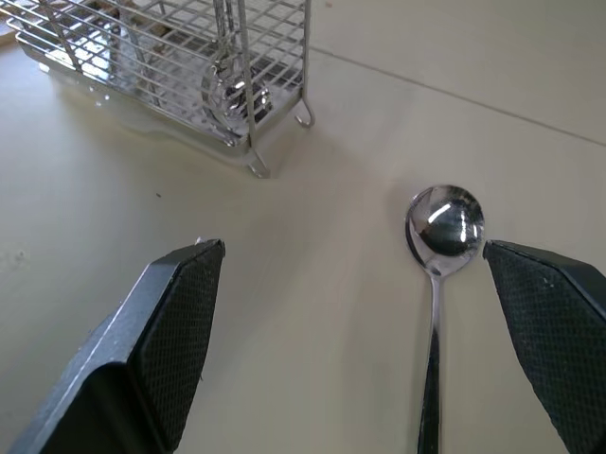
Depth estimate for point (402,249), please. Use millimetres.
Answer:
Looks like 208mm.
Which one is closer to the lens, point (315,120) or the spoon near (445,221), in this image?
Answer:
I'd say the spoon near (445,221).
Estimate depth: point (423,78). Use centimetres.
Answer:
About 31cm.
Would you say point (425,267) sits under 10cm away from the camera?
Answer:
No.
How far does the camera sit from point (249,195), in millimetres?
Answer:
229mm, roughly.
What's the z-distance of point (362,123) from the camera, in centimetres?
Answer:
27cm or so.
